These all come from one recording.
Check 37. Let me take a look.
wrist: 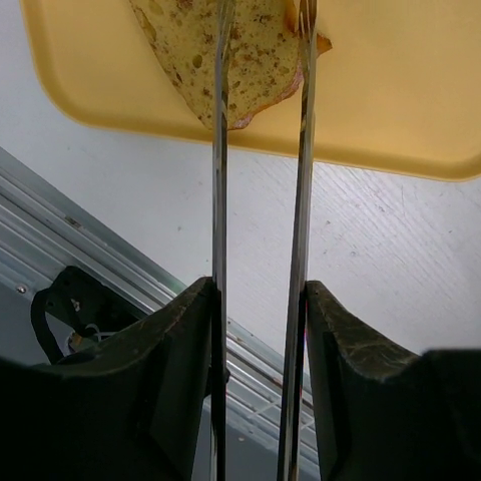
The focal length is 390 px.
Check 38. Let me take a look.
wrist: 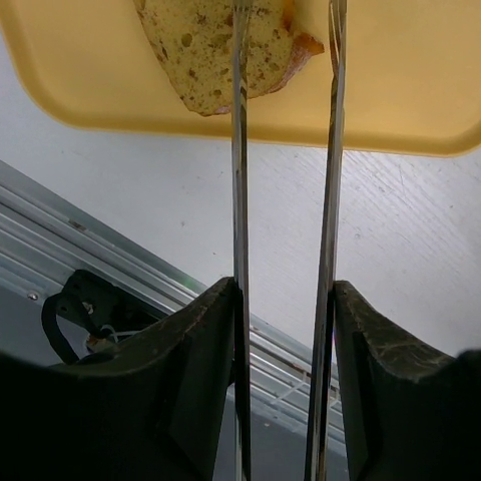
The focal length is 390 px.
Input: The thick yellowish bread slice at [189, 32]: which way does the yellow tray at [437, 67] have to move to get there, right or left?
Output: Left
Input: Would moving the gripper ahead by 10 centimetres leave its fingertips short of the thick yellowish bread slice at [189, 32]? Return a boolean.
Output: True
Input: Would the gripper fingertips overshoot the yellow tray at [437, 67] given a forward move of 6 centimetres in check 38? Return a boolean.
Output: False
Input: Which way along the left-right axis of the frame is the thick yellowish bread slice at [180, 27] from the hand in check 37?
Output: Left
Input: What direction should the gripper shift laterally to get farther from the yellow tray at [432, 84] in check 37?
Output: Left
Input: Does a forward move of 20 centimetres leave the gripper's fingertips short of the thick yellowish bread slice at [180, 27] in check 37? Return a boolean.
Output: False
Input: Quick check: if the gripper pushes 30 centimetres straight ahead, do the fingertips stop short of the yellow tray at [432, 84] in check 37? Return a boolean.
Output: False
